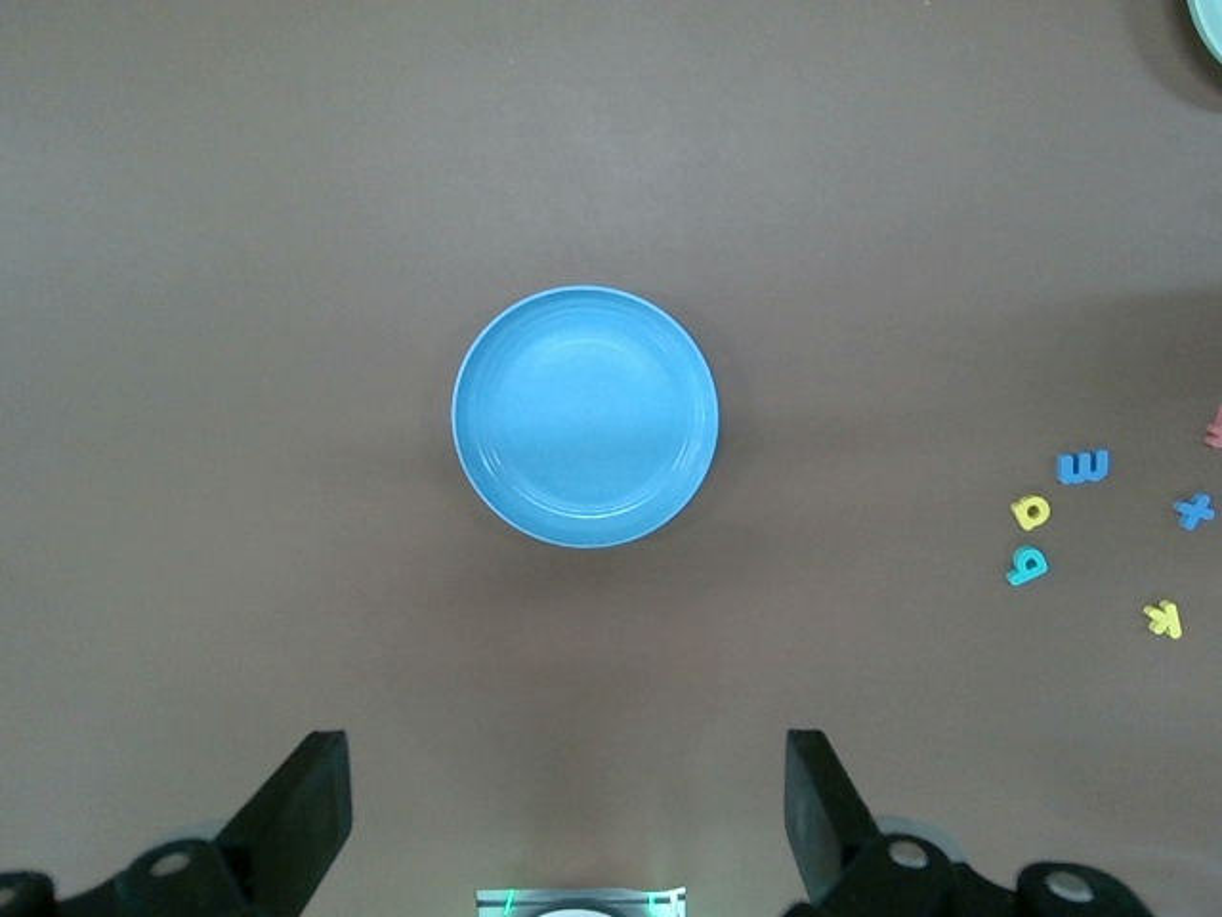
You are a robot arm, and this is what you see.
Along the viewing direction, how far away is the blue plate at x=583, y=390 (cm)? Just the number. 56.2
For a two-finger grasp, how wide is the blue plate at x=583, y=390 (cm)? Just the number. 19.5
